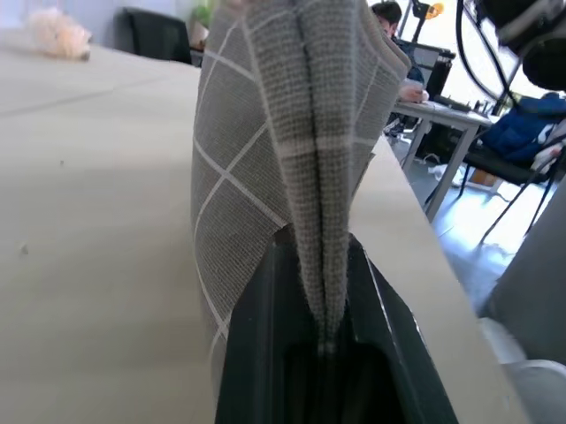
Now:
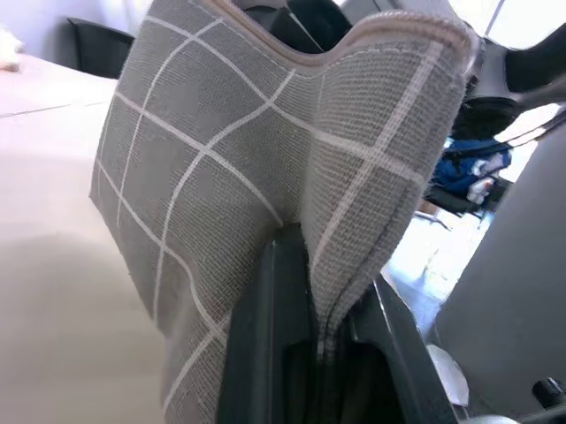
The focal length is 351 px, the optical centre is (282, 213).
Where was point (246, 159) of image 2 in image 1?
moved
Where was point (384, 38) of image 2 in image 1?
moved
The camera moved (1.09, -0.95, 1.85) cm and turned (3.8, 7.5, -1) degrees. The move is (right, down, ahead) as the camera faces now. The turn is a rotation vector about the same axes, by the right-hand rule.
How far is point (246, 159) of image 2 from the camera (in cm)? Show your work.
In image 1: it moved, so can't triangulate
Depth ≈ 9.9 cm
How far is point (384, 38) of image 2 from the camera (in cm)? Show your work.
In image 1: it moved, so can't triangulate
Depth ≈ 6.2 cm
